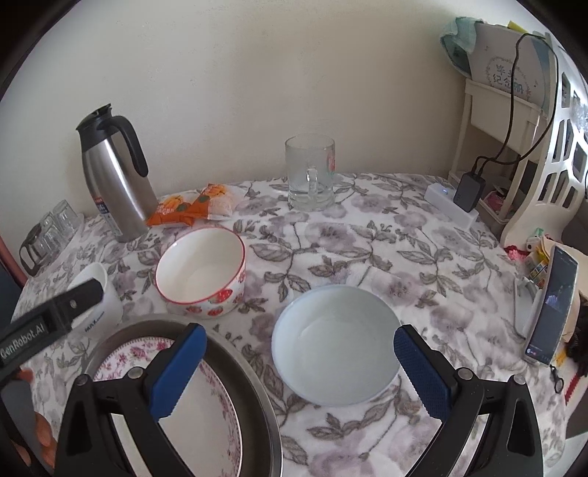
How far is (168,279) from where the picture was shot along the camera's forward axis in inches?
9.69

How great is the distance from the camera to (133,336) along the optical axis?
180mm

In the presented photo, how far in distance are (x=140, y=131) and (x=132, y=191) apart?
18.5cm

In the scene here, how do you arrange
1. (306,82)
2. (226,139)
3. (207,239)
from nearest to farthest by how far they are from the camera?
(207,239)
(306,82)
(226,139)

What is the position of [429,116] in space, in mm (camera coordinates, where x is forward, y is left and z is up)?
(401, -321, 347)

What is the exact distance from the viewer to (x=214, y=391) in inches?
6.23

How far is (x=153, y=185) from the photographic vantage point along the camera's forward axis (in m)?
0.475

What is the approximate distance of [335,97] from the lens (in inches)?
15.03

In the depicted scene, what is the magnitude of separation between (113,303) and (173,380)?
0.886ft

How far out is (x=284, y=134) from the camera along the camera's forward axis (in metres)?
0.440

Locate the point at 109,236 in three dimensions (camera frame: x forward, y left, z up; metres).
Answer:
(0.389, 0.440, 0.051)

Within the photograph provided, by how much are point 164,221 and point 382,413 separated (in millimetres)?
435

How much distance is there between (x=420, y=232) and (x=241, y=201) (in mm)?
325

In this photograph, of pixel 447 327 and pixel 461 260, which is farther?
pixel 461 260

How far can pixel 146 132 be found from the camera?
375 millimetres

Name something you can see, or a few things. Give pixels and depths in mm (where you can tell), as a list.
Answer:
- plate [125, 360]: 167 mm
- phone [551, 305]
- pale blue bowl [334, 345]: 206 mm
- pan [243, 385]: 153 mm
- glass mug [311, 173]

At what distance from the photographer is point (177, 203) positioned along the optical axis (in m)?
0.370

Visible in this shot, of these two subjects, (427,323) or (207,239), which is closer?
(427,323)
